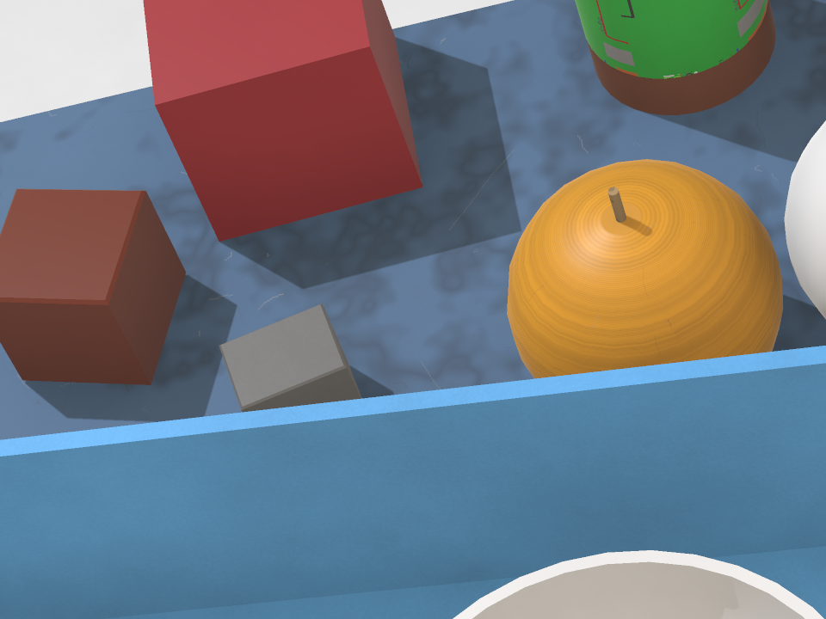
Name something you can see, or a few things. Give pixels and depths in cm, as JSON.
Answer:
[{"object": "block", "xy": [281, 106], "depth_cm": 76.3}]

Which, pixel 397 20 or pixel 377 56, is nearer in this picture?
pixel 377 56

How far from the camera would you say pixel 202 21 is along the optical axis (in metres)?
0.77

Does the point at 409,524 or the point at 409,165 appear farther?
the point at 409,165

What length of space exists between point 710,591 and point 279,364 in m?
0.14

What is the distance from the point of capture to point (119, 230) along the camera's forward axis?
0.76 m

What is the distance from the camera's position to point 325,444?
2.191 ft

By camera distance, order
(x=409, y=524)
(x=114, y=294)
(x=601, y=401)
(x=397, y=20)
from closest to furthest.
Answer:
(x=601, y=401) < (x=409, y=524) < (x=114, y=294) < (x=397, y=20)

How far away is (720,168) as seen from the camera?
0.77 metres

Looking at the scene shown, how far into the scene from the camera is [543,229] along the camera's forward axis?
703mm

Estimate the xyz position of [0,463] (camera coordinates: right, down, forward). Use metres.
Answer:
(-0.094, 0.035, 0.679)

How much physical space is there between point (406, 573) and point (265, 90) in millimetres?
133

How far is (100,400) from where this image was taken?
77.7cm

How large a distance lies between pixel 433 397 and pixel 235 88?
0.441ft

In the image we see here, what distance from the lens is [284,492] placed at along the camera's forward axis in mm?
684

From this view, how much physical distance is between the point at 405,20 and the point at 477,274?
92.4cm

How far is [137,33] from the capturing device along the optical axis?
1.73m

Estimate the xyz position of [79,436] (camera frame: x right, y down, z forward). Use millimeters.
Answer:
(-76, 29, 674)
